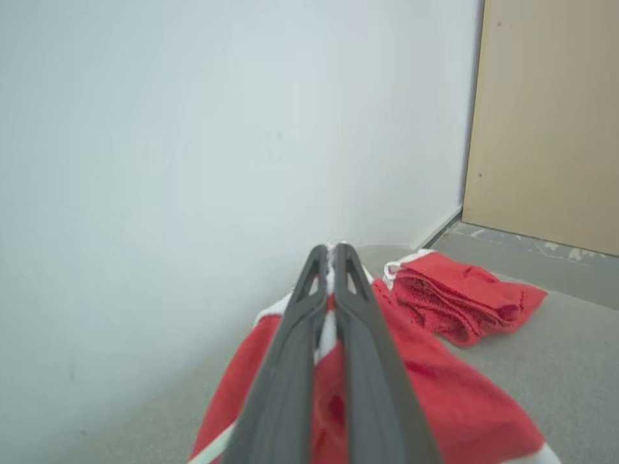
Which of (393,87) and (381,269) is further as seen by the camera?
(393,87)

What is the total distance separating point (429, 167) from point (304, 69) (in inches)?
24.88

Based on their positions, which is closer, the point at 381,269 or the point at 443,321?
the point at 443,321

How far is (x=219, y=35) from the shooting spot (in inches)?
17.35

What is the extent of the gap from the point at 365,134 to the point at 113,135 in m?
0.527

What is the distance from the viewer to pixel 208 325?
0.521 m

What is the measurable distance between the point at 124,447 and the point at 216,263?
0.277 metres

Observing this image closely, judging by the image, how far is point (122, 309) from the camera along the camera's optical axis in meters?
0.418

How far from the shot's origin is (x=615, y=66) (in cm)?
94.1

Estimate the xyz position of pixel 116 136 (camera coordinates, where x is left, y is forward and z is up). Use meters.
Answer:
(0.226, 0.376, 0.112)

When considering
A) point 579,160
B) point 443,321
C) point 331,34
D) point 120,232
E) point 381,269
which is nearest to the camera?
point 443,321

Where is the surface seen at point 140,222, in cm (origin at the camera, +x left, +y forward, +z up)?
(21.9, 41.3, 1.3)

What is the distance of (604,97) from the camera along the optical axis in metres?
0.981

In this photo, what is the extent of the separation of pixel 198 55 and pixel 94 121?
0.525 ft

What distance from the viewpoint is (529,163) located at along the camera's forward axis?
1150 mm

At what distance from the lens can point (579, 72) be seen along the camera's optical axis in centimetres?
100.0

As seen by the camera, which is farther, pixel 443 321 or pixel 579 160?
pixel 579 160

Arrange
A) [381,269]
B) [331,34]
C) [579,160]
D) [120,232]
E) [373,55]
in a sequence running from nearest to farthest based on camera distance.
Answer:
[120,232] < [381,269] < [331,34] < [373,55] < [579,160]

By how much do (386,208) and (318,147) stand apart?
1.103 ft

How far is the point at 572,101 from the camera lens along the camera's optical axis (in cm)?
103.5

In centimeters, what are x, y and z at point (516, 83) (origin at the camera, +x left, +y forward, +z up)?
(-77.1, 111.6, 55.7)

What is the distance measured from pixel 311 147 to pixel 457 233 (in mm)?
1006

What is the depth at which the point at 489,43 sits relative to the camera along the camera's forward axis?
3.688 feet
